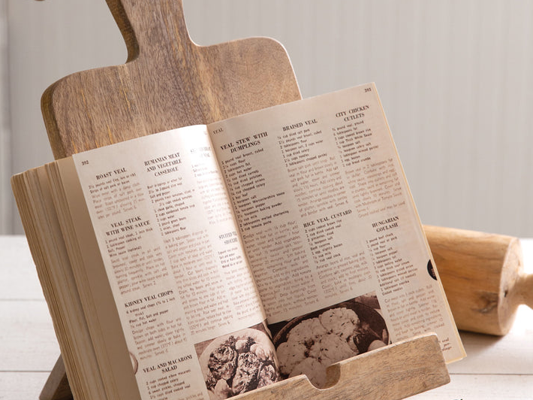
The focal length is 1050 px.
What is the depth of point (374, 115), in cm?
80.8
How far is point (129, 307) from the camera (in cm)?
70.7
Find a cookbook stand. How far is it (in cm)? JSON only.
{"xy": [186, 101], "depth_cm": 79.8}
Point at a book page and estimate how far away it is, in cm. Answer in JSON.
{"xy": [176, 277], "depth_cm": 72.2}
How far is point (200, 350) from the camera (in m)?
0.72
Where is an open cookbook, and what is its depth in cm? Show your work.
Pixel: (226, 265)
Edges: (57, 328), (410, 197)
Size in pixels = √((410 − 57)² + (328 − 197)²) = 377 px
True size ≈ 26.6 cm
Depth = focal length × true size ÷ size in pixels = 1050 × 26.6 ÷ 377 = 74.1 cm
